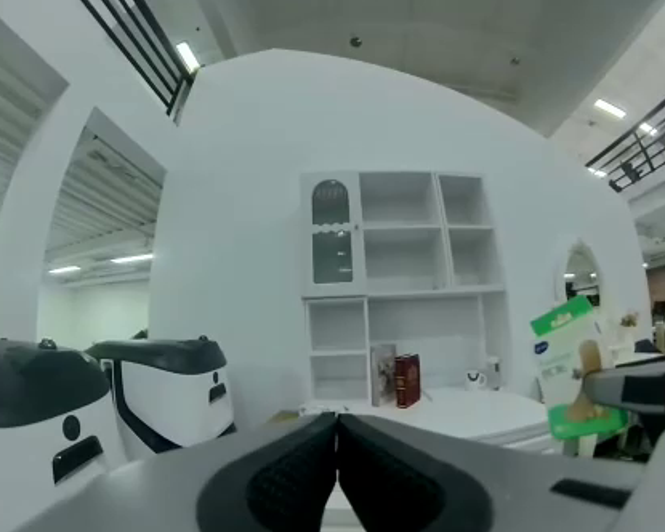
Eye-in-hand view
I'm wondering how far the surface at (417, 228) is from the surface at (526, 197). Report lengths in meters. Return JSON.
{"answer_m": 0.983}

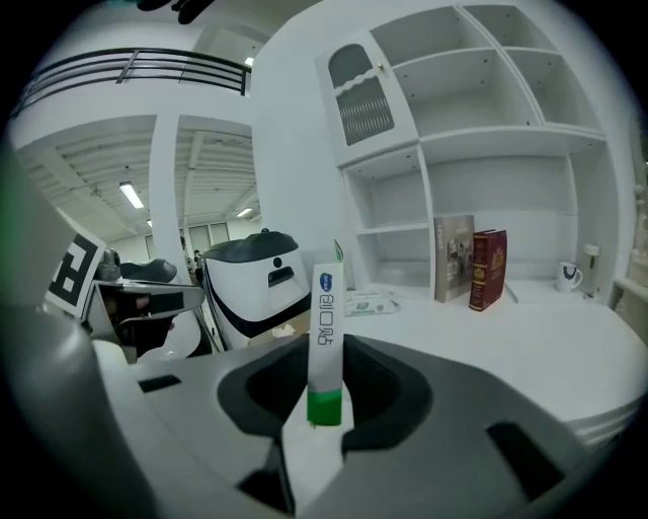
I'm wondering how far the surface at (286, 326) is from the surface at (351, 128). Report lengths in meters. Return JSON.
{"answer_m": 0.788}

